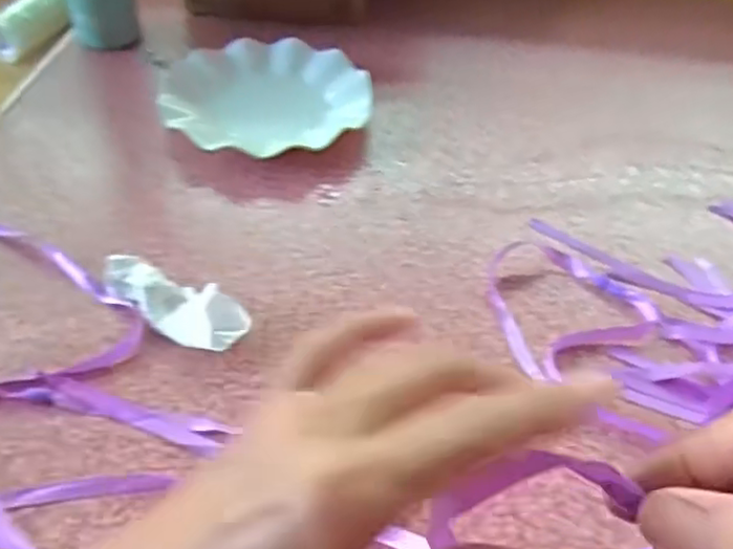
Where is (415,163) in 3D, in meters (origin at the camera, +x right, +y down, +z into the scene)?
(0.041, -0.093, 0.588)

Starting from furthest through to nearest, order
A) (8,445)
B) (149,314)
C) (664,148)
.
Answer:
1. (664,148)
2. (149,314)
3. (8,445)

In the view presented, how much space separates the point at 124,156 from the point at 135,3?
0.666 ft

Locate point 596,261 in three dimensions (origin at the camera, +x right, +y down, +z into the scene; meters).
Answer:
(0.165, -0.009, 0.514)

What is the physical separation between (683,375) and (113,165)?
45.1 cm

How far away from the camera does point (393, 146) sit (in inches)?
23.74

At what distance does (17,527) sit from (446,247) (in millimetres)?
328

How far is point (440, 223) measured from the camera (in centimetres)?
53.3

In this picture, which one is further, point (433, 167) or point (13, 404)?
point (433, 167)

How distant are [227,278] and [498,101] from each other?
0.328 metres

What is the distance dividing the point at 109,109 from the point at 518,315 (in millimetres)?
409

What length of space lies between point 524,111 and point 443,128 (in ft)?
0.266

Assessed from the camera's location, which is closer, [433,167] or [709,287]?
[709,287]

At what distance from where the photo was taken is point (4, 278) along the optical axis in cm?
46.1

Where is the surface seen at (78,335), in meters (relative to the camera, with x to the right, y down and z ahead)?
(-0.184, 0.039, 0.435)

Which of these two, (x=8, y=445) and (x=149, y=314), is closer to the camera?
(x=8, y=445)

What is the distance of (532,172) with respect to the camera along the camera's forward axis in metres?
0.587

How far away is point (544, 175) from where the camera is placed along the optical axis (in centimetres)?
58.6

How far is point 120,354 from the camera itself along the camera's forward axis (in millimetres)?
420

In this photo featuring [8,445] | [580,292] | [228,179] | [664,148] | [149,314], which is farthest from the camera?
[664,148]

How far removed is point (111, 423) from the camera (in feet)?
1.286

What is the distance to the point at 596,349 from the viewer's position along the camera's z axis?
0.458 meters

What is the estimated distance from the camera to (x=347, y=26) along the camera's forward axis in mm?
749
